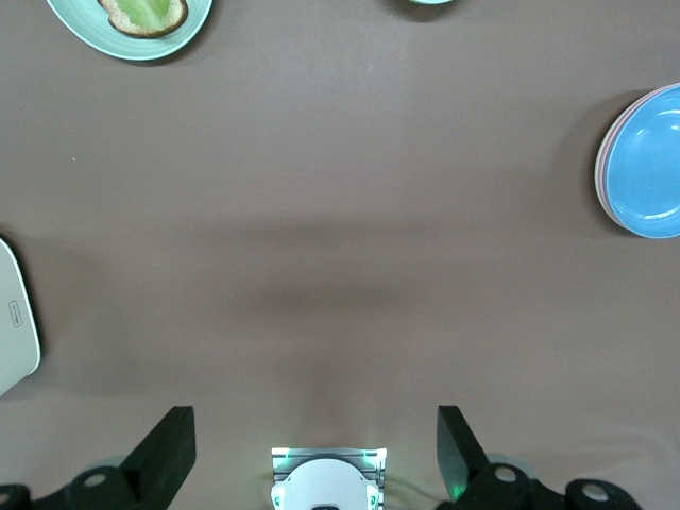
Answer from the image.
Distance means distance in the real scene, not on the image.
Measured point to point, the point at [349, 214] and the point at [258, 201] are 12.5 cm apart.
distance from the point at [362, 155] to the point at [97, 299] is roughly 43.8 cm
In this image, the depth of the point at [377, 388] is roughly 66.4 cm.
The depth at the point at [390, 306] is 61.9 cm.
In this image, the depth of the point at [349, 214] is roughly 57.4 cm.
